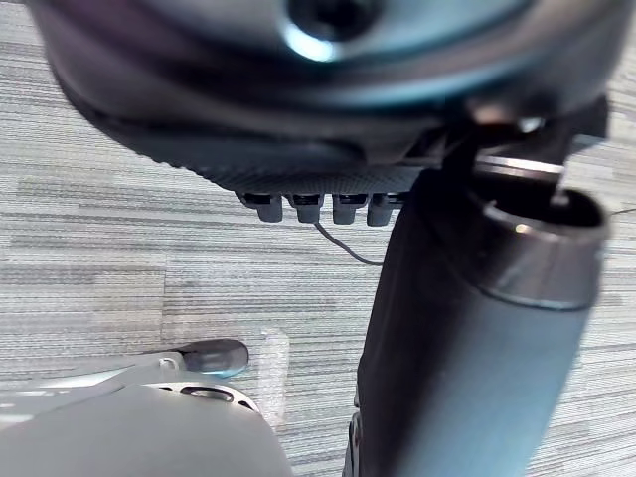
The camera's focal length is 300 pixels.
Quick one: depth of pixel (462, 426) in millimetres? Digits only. 46
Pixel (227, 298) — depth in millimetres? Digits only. 564
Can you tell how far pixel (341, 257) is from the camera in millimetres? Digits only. 644
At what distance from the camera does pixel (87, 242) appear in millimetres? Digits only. 520
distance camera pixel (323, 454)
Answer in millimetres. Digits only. 566
